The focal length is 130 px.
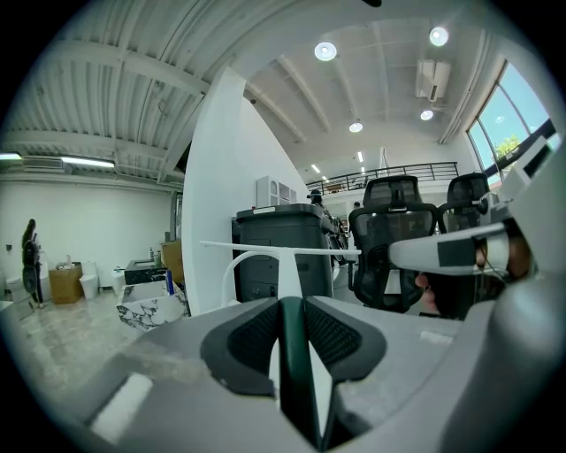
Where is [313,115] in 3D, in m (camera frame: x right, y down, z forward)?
(1.040, -4.391, 4.140)

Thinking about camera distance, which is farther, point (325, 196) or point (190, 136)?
point (325, 196)

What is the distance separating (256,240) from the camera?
74.7 cm

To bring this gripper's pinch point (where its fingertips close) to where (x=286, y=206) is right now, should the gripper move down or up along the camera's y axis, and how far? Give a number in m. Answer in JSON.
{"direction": "up", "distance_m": 0.166}

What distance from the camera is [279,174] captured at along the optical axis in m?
2.733

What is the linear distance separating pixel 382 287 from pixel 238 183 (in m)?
1.992

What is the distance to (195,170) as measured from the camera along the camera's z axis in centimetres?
59.7

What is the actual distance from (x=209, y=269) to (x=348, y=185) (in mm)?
5723

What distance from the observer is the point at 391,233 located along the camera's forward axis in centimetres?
63.1

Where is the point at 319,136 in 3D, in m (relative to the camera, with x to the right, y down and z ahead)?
(1.466, -4.106, 5.086)

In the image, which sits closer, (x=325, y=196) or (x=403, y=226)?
(x=403, y=226)

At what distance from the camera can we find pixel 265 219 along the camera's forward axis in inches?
28.68

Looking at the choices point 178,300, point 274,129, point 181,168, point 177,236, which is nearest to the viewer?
point 178,300

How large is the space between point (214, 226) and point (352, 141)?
20.571 ft

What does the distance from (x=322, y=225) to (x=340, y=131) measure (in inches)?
238.28

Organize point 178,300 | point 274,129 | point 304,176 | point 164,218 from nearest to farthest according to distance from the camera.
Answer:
point 178,300, point 164,218, point 274,129, point 304,176

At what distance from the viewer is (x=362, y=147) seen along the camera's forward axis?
4.620m

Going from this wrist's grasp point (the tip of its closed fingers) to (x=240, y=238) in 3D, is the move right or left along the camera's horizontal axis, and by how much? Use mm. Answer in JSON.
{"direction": "left", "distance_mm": 299}

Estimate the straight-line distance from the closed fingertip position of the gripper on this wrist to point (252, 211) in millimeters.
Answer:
624

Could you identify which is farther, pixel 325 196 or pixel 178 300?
pixel 325 196

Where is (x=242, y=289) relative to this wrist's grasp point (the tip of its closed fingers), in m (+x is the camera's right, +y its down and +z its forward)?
(-0.283, 0.326, 0.671)

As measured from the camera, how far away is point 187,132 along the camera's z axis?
4.483ft

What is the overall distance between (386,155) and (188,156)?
673.2 cm

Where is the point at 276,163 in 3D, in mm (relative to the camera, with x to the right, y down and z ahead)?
(-211, -1416, 2651)

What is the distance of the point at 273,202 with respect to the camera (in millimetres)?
2158

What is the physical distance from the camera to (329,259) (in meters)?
0.768

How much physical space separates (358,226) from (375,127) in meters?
6.198
